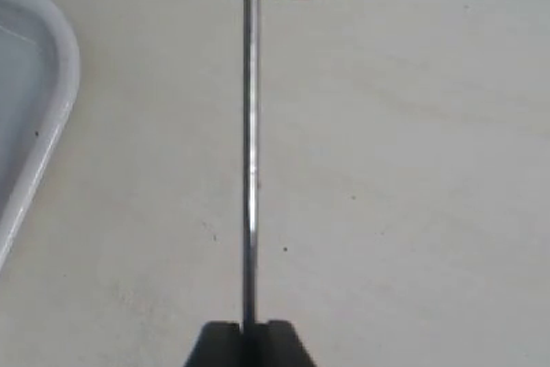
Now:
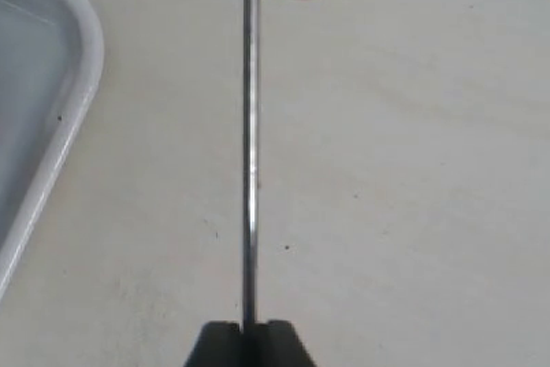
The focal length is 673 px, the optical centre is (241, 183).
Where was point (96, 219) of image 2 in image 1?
[74, 234]
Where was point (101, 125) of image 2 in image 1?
[78, 140]
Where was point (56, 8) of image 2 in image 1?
[33, 26]
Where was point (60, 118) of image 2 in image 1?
[38, 134]
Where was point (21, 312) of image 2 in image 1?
[1, 326]
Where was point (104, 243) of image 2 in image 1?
[82, 257]
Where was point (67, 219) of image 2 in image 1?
[46, 234]
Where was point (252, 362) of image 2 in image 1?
on the gripper
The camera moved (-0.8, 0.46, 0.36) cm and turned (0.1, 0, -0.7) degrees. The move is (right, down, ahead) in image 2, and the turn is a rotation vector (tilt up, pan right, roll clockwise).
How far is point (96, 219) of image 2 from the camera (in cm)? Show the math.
Match in image 1: (74, 234)
Lens distortion: small
With the camera's turn undone = (74, 234) rotated by (-0.1, 0, 0.7) degrees = (73, 233)
Parallax in x = 73 − 96 = -23 px
Pixels from centre = 73 − 241 = -168 px
Depth = (focal length × move right − pixels from centre × move ahead) / parallax = (673 × (-0.8) − (-168) × 0.36) / (-23) = (-538.4 − (-60.48)) / (-23) = -477.92 / (-23) = 20.8 cm
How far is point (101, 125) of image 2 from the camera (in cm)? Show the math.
Match in image 1: (78, 140)
Lens distortion: small
With the camera's turn undone = (78, 140) rotated by (-0.1, 0, 0.7) degrees = (79, 139)
Parallax in x = 79 − 101 = -22 px
Pixels from centre = 79 − 241 = -162 px
Depth = (focal length × move right − pixels from centre × move ahead) / parallax = (673 × (-0.8) − (-162) × 0.36) / (-22) = (-538.4 − (-58.32)) / (-22) = -480.08 / (-22) = 21.8 cm
